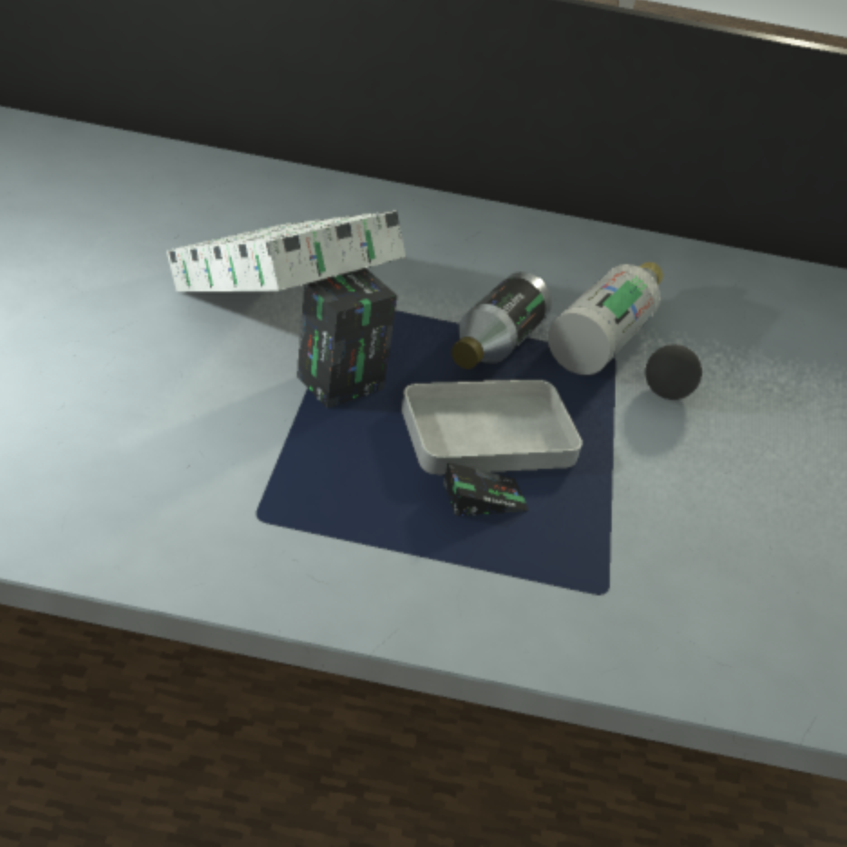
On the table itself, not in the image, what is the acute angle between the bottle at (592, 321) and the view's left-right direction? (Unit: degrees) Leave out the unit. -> 57
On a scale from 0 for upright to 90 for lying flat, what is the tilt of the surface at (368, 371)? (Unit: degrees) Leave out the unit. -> 0
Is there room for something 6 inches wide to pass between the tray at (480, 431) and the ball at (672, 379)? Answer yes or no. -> no
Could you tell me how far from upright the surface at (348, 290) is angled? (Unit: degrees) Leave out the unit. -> 90
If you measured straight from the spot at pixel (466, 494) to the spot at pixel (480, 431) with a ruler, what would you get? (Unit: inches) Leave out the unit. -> 5
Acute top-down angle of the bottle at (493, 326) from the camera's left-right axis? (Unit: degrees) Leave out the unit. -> 59
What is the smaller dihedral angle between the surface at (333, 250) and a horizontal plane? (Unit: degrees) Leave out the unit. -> 59
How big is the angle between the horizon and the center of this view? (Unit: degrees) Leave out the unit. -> 39
